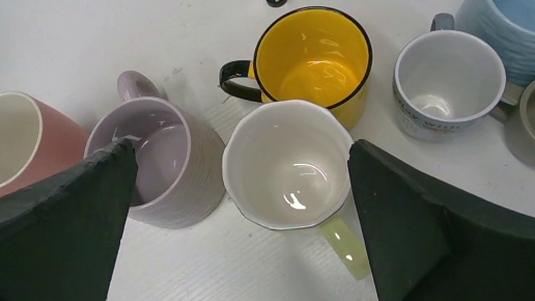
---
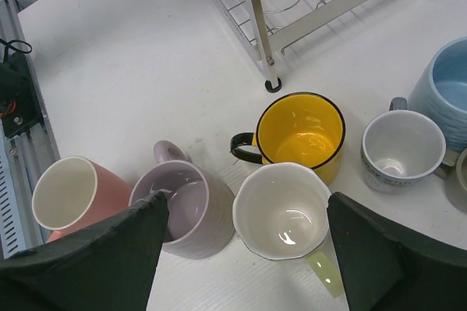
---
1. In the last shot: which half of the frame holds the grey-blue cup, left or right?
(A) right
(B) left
(A) right
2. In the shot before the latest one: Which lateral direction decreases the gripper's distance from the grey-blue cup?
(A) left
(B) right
(B) right
